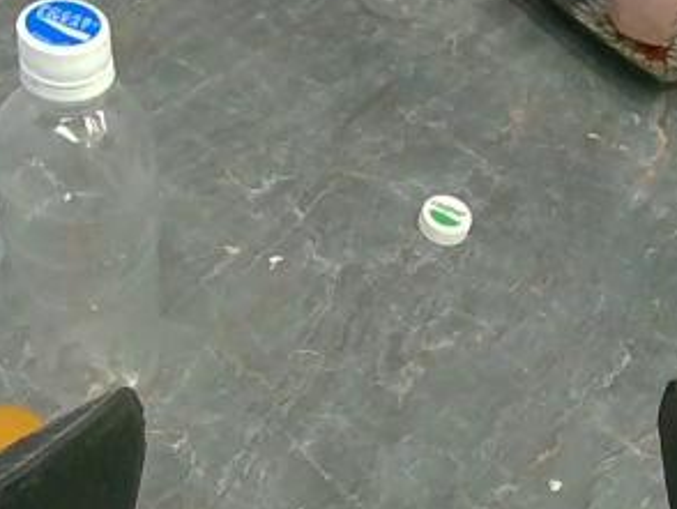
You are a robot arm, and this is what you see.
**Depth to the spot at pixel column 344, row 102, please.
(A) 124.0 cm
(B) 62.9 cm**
(B)

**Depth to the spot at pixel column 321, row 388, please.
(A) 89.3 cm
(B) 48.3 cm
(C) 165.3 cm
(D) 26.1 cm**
(B)

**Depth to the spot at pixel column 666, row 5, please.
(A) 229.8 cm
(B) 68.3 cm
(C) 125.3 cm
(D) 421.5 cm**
(B)

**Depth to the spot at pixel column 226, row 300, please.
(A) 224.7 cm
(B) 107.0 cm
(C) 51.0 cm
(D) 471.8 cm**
(C)

